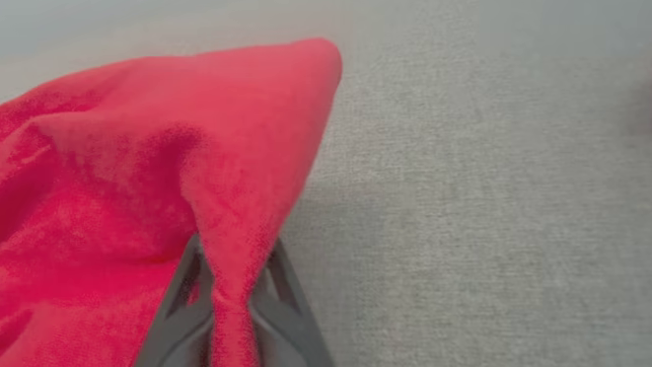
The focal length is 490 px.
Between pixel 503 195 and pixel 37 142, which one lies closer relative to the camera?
pixel 37 142

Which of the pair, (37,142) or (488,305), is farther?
(488,305)

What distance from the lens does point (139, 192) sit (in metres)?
0.106

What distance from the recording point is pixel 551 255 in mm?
160

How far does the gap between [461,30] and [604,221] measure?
13.3 cm

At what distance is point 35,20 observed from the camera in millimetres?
739

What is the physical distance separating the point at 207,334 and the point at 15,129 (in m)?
0.099

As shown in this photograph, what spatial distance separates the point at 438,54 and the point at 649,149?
9.8cm

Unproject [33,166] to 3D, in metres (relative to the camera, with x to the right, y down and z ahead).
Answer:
(-0.076, -0.005, 0.116)

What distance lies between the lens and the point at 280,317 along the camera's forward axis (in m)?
0.076

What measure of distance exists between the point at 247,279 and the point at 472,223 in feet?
0.359

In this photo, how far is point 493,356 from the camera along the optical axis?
5.51 inches

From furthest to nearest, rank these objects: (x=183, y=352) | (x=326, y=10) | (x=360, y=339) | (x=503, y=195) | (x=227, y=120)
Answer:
(x=326, y=10) > (x=503, y=195) > (x=360, y=339) > (x=227, y=120) > (x=183, y=352)

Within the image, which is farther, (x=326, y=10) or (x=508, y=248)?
(x=326, y=10)

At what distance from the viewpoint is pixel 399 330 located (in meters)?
0.148

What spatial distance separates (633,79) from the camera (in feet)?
0.698

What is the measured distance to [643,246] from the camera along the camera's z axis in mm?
159

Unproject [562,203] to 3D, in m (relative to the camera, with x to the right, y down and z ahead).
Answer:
(0.074, 0.007, 0.173)

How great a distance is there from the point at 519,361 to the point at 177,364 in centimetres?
10.3

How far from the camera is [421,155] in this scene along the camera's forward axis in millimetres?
198

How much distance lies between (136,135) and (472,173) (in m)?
0.128

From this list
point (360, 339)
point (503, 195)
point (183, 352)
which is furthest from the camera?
point (503, 195)

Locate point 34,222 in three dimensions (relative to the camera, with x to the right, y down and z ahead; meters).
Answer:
(-0.079, 0.010, 0.120)
